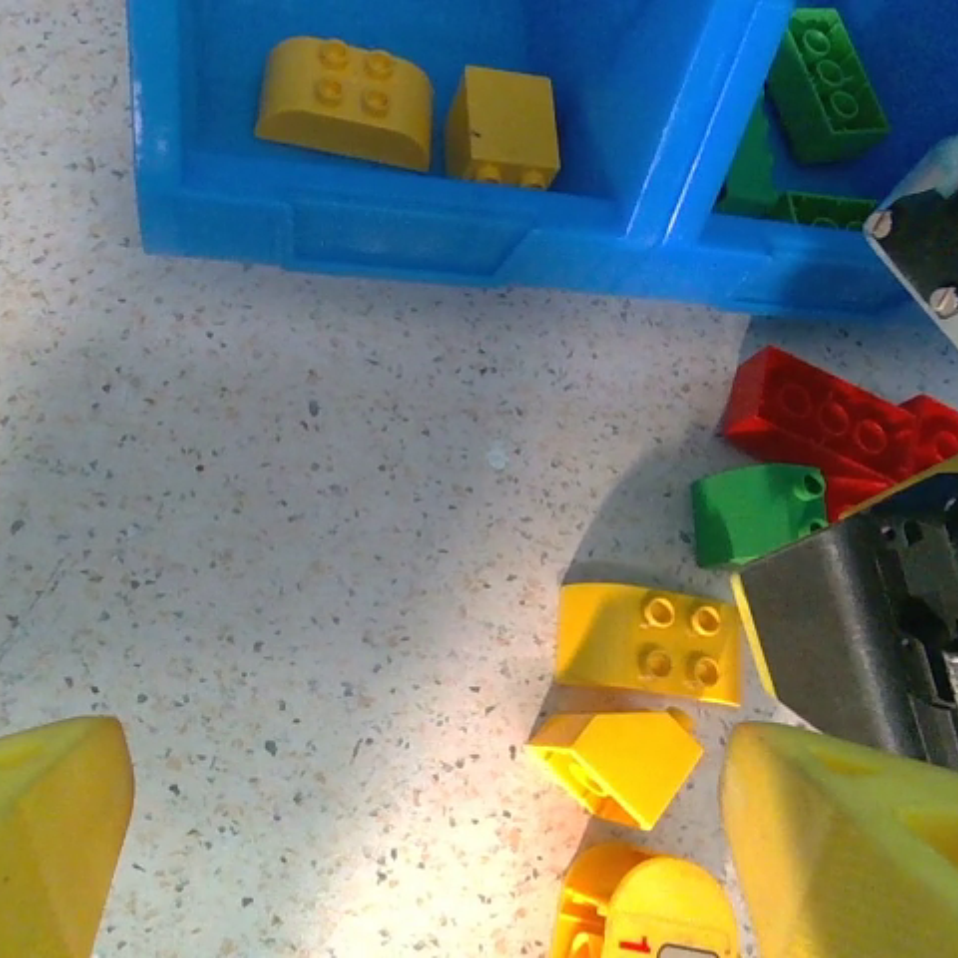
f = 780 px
<question>Suppose a sheet of paper hides the photo's left half. Would most of the blue tray at (659, 78) be hidden?</question>
<answer>no</answer>
<question>From the camera's spot, on which side of the yellow brick at (499, 130) should I tell someone to look for the red lego at (797, 414), left or right?</question>
<answer>right</answer>
<question>If a robot sorting these two by position mixed up its rule and ordered them right-to-left instead of left-to-right, which comes first, the red lego at (797, 414) or the yellow brick at (499, 130)?</question>
<answer>the red lego</answer>
